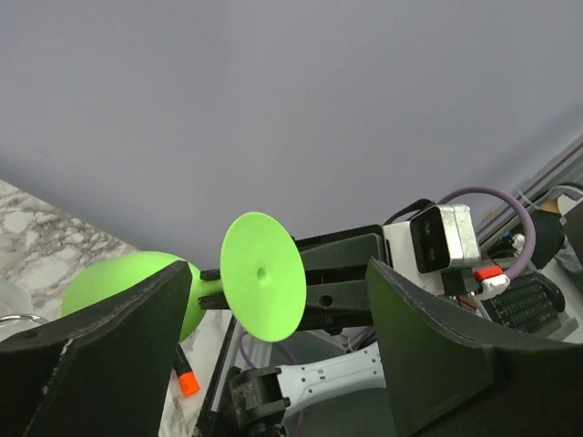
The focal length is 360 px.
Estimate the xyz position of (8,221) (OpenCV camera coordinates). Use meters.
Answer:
(-0.507, -0.002, 0.626)

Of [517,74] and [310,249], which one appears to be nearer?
[310,249]

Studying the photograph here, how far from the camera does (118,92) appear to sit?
1.966 ft

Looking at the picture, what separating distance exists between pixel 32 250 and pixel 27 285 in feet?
0.237

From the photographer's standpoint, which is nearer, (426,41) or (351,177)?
(426,41)

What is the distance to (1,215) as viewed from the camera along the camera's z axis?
0.627 metres

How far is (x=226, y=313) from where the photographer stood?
74.8 cm

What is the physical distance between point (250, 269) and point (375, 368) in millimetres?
445

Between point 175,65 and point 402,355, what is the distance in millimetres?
586

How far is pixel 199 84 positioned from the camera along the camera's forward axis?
57.5cm

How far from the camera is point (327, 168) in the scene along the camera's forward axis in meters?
0.640

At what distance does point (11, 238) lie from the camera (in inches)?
23.94

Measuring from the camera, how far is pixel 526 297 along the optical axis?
706 millimetres

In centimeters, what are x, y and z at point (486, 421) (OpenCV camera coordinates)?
(3.4, 3.5, 6.2)

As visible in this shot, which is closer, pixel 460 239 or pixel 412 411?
pixel 412 411

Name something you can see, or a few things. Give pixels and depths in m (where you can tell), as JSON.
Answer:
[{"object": "orange-tipped marker", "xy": [186, 381], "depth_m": 0.590}, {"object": "bowl", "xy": [127, 282]}]

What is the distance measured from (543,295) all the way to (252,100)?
728 millimetres

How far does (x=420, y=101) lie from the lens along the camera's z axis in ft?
1.824
